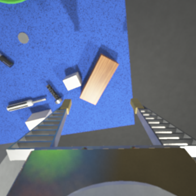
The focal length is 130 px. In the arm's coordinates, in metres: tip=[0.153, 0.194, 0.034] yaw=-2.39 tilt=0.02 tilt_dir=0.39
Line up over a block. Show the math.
Block: at (98, 78)
Going straight down, the gripper lands at: (98, 77)
Error right in the picture ≈ 0.000 m
Error up in the picture ≈ -0.004 m
Picture right, in the arm's axes = (cos(yaw), sin(yaw)) = (cos(-2.39), sin(-2.39)) = (-0.731, -0.683)
Picture up, in the arm's axes = (-sin(yaw), cos(yaw)) = (0.683, -0.731)
Move = error right × picture right + error up × picture up = 0.000 × (-0.731, -0.683) + (-0.004) × (0.683, -0.731) = (-0.003, 0.003) m
Goal = tip + move = (0.153, 0.194) + (-0.003, 0.003) = (0.150, 0.197) m
Distance to move = √((-0.003)² + 0.003²) = 0.004 m
Lined up to begin with (within 0.02 m)? 0.004 < 0.02, so yes
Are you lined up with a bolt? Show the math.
Bolt: at (55, 94)
Going straight down, the gripper lands at: (98, 77)
Error right in the picture ≈ -0.109 m
Error up in the picture ≈ -0.050 m
Picture right, in the arm's axes = (cos(yaw), sin(yaw)) = (cos(-2.39), sin(-2.39)) = (-0.731, -0.683)
Picture up, in the arm's axes = (-sin(yaw), cos(yaw)) = (0.683, -0.731)
Move = error right × picture right + error up × picture up = -0.109 × (-0.731, -0.683) + (-0.050) × (0.683, -0.731) = (0.046, 0.111) m
Goal = tip + move = (0.153, 0.194) + (0.046, 0.111) = (0.199, 0.305) m
Distance to move = √(0.046² + 0.111²) = 0.120 m
Lined up (within 0.02 m)? 0.120 ≥ 0.02, so no
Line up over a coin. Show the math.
Coin: at (23, 38)
Going straight down, the gripper lands at: (98, 77)
Error right in the picture ≈ -0.166 m
Error up in the picture ≈ 0.080 m
Picture right, in the arm's axes = (cos(yaw), sin(yaw)) = (cos(-2.39), sin(-2.39)) = (-0.731, -0.683)
Picture up, in the arm's axes = (-sin(yaw), cos(yaw)) = (0.683, -0.731)
Move = error right × picture right + error up × picture up = -0.166 × (-0.731, -0.683) + 0.080 × (0.683, -0.731) = (0.176, 0.055) m
Goal = tip + move = (0.153, 0.194) + (0.176, 0.055) = (0.329, 0.249) m
Distance to move = √(0.176² + 0.055²) = 0.184 m
Lined up to begin with (within 0.02 m)? 0.184 ≥ 0.02, so no
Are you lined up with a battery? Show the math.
Battery: at (1, 57)
Going straight down, the gripper lands at: (98, 77)
Error right in the picture ≈ -0.219 m
Error up in the picture ≈ 0.040 m
Picture right, in the arm's axes = (cos(yaw), sin(yaw)) = (cos(-2.39), sin(-2.39)) = (-0.731, -0.683)
Picture up, in the arm's axes = (-sin(yaw), cos(yaw)) = (0.683, -0.731)
Move = error right × picture right + error up × picture up = -0.219 × (-0.731, -0.683) + 0.040 × (0.683, -0.731) = (0.187, 0.120) m
Goal = tip + move = (0.153, 0.194) + (0.187, 0.120) = (0.340, 0.314) m
Distance to move = √(0.187² + 0.120²) = 0.222 m
Lined up (within 0.02 m)? 0.222 ≥ 0.02, so no
